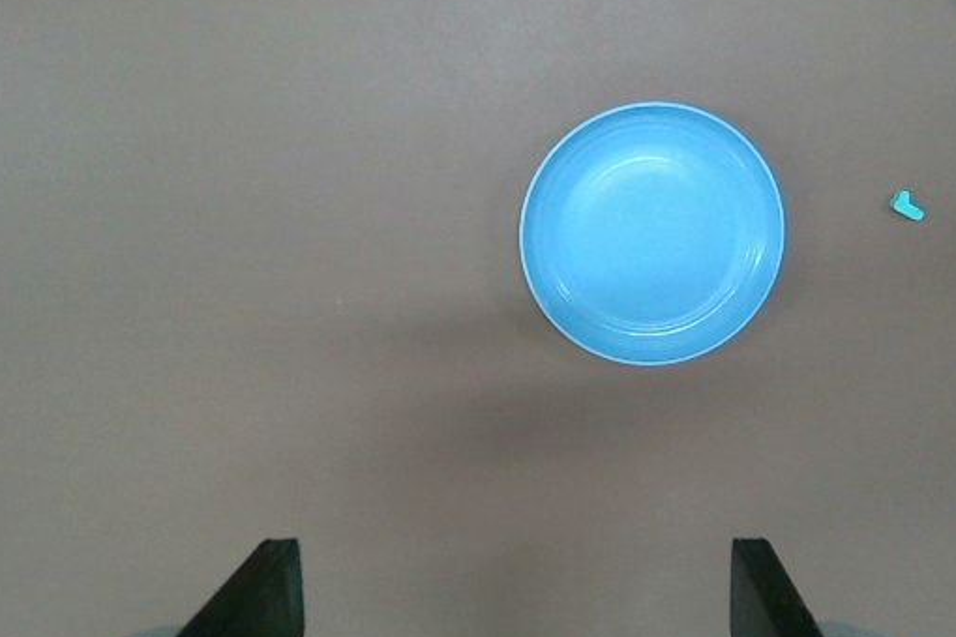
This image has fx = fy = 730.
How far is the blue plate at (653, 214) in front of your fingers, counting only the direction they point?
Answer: Roughly 39.9 cm
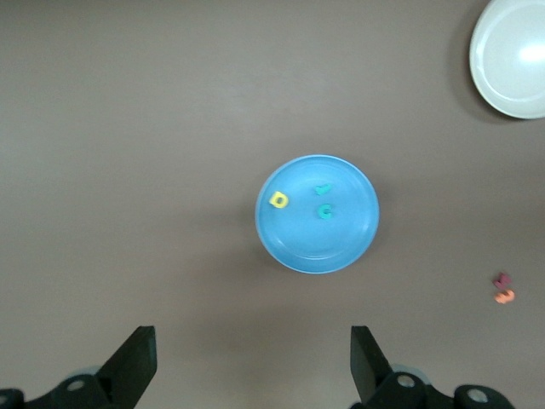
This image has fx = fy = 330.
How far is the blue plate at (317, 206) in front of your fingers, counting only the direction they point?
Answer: Roughly 38.8 cm
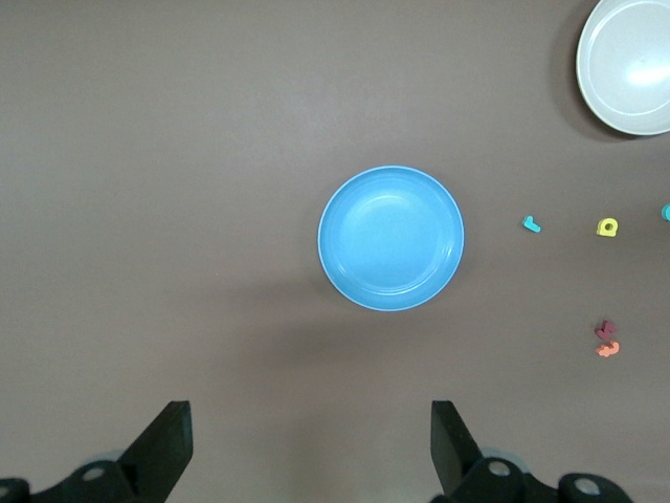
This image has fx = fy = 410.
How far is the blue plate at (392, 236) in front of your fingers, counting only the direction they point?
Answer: Roughly 40.6 cm
